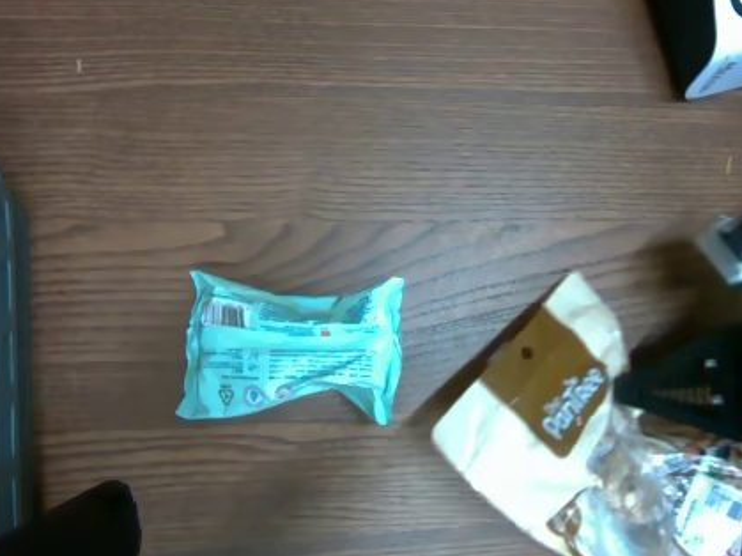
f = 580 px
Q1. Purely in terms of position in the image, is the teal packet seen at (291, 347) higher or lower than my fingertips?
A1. higher

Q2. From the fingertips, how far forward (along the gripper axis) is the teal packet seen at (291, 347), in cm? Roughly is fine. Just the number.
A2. 21

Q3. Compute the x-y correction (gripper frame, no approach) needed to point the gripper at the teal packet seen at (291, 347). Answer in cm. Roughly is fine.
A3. 8 to the left, 9 down

